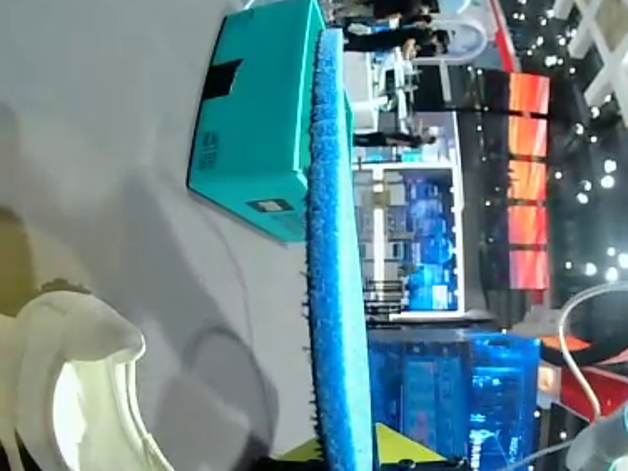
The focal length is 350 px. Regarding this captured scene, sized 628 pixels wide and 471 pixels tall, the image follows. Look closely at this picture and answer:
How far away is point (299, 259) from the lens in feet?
2.773

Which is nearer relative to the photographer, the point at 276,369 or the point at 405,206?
the point at 276,369

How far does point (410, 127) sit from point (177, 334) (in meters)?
6.421

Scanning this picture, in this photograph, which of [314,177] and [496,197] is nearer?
[314,177]

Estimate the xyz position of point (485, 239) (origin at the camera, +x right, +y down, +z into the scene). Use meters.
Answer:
(3.047, 0.003, 5.843)

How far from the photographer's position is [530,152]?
18.758 feet

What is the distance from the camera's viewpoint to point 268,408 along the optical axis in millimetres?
590

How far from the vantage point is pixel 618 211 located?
4108 millimetres

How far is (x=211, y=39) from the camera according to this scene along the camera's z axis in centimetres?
44.8

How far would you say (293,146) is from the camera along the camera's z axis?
38.4 centimetres

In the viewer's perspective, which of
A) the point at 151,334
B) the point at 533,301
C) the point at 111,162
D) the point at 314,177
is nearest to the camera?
the point at 314,177

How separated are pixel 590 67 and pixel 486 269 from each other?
4.755 meters

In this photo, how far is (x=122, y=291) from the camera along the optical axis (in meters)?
0.301

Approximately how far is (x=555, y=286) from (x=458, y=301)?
1909 millimetres

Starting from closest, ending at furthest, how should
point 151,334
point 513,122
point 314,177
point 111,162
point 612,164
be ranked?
1. point 314,177
2. point 111,162
3. point 151,334
4. point 612,164
5. point 513,122

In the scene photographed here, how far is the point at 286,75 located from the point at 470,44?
624.0cm

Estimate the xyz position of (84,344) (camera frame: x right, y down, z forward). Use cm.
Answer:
(-12.2, 4.9, 15.0)

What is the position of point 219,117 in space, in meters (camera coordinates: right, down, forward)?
(-0.123, -0.152, 0.424)

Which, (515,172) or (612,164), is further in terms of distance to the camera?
(515,172)

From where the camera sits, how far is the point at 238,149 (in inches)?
15.96

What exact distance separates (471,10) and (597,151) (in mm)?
3311

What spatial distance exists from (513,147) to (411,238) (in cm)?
268.9

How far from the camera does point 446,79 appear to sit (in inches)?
246.22
